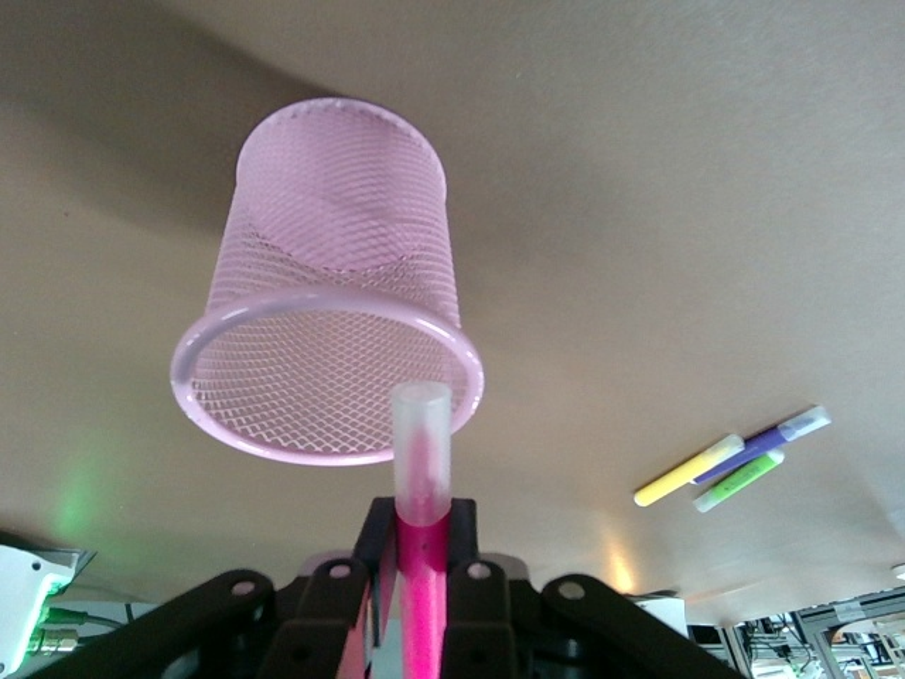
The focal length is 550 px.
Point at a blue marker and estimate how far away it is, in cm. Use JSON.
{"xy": [815, 418], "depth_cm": 43.1}
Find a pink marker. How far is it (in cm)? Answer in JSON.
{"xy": [422, 403], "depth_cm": 13.6}
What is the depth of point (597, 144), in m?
0.215
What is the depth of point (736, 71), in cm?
19.6
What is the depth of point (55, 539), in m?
0.487
